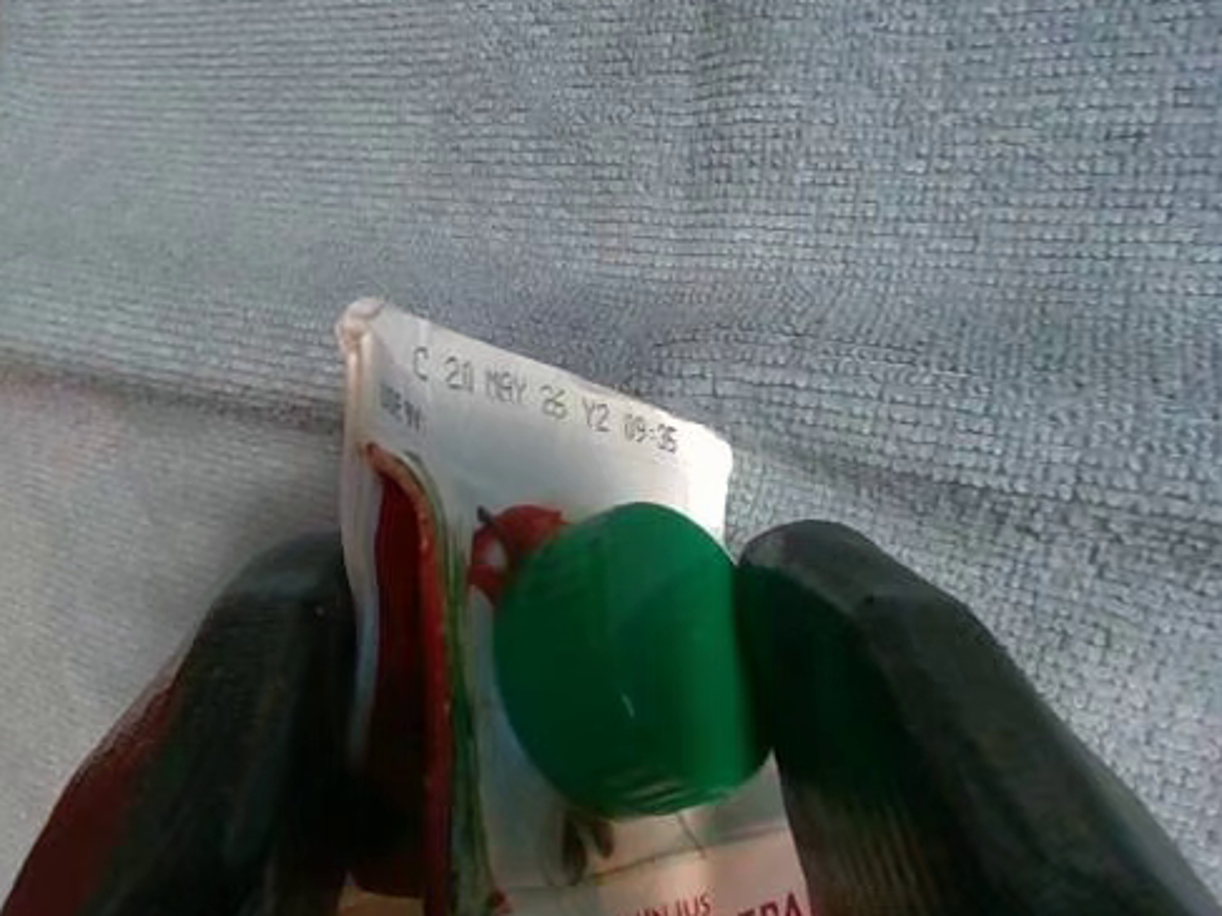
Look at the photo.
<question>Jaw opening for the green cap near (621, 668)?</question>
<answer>2.1 cm</answer>
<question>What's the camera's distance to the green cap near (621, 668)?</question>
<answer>8.4 cm</answer>
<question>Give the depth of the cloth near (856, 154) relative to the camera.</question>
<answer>12.1 cm</answer>
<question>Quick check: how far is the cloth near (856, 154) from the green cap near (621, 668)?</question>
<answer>7.3 cm</answer>
